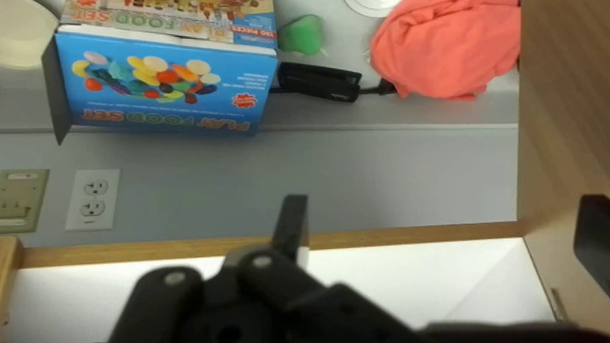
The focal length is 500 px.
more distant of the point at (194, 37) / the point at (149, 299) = The point at (194, 37).
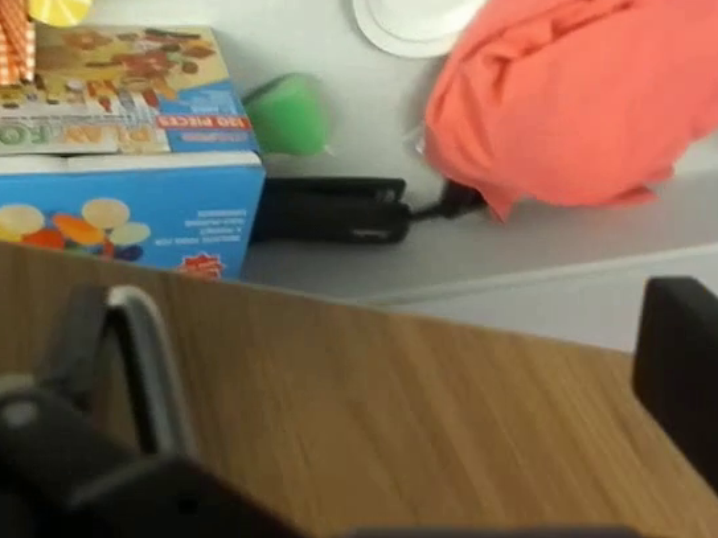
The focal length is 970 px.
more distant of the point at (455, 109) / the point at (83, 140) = The point at (455, 109).
